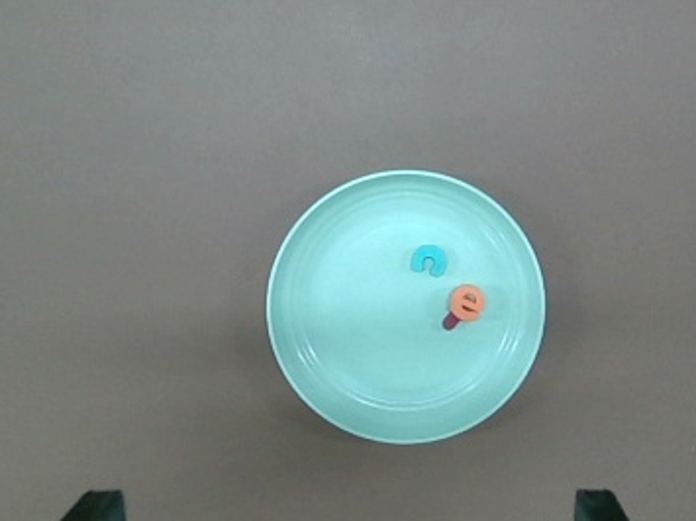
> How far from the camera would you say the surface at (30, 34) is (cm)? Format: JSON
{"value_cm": 54.8}
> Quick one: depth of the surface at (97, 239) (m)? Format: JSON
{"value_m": 0.567}
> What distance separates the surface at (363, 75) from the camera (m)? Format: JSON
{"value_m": 0.544}
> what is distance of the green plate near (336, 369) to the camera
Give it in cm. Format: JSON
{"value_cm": 56.4}
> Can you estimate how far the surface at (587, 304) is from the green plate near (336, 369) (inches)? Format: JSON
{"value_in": 7.6}
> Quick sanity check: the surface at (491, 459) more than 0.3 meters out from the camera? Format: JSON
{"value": true}
